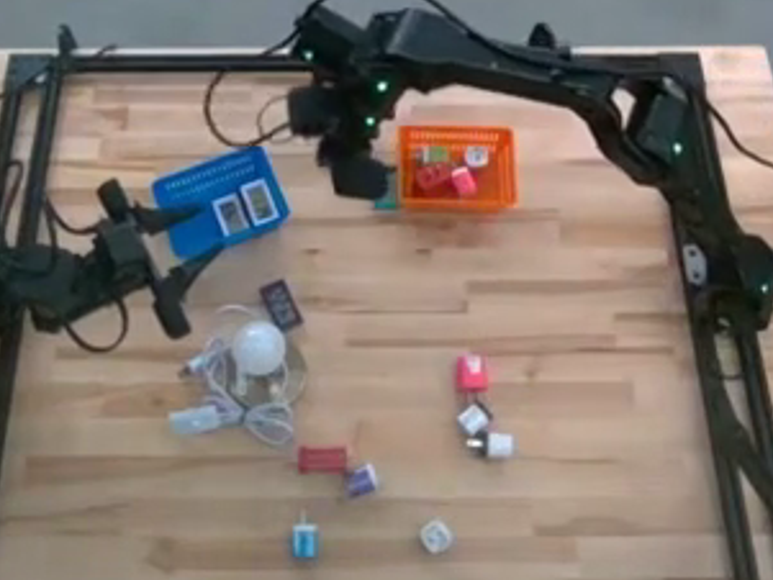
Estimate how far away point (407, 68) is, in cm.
80.3
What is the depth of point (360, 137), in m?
0.945
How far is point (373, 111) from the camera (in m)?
0.902
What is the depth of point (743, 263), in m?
0.884
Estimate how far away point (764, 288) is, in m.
0.904
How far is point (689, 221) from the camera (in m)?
0.849
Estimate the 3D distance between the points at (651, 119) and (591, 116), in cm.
5.9
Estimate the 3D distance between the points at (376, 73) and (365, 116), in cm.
9.9
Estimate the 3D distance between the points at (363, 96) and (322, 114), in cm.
5.2
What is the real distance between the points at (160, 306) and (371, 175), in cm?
27.1
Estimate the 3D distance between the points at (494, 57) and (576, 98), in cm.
8.8
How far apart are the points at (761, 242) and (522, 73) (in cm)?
37.4
